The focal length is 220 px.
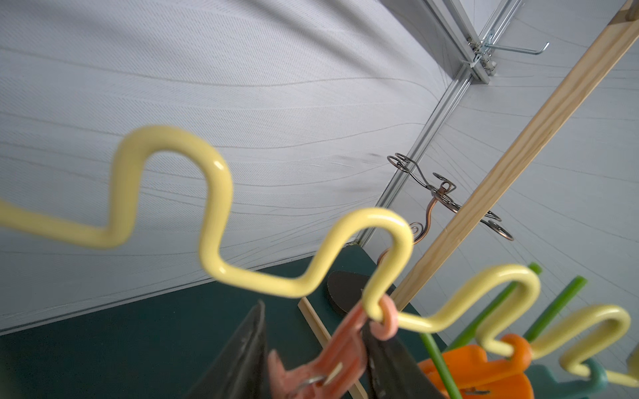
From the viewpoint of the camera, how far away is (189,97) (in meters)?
0.27

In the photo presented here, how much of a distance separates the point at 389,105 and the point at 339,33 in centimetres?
20.0

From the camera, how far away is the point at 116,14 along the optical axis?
197 mm

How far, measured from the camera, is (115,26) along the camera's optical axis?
0.659 ft

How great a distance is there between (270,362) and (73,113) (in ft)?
0.96

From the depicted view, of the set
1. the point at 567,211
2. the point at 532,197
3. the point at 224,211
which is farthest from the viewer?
the point at 532,197

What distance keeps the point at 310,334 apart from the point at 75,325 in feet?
1.18

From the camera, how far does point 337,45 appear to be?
32.9cm

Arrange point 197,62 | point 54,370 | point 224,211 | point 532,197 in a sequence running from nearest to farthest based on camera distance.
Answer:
point 224,211 → point 197,62 → point 54,370 → point 532,197

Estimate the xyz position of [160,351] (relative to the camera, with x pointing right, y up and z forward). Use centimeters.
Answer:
(-22.9, -21.9, 32.8)

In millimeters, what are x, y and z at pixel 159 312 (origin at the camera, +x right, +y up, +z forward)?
(-258, -183, 365)

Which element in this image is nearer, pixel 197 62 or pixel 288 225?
pixel 197 62

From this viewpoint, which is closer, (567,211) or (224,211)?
(224,211)

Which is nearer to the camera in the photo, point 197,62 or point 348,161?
point 197,62

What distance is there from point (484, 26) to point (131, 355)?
86.6 centimetres

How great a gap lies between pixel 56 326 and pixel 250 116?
0.38 m

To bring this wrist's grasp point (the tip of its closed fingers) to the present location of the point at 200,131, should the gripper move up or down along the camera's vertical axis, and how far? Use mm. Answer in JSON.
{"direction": "up", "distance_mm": 127}

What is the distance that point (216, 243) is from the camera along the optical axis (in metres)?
0.07

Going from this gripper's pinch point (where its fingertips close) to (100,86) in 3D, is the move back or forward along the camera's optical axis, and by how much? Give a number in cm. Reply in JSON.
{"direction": "forward", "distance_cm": 12.4}

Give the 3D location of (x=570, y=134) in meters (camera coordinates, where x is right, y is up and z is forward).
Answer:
(0.500, 0.107, 0.438)

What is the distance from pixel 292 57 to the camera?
305 mm

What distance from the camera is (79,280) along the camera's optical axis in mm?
315

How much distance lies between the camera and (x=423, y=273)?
11.96 inches

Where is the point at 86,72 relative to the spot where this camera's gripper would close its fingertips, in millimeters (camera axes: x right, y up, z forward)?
(-216, 156, 113)

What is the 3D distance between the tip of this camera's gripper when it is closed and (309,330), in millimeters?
405

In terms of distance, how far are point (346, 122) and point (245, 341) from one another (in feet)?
1.34

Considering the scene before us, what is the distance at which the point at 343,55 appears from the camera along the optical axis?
13.54 inches
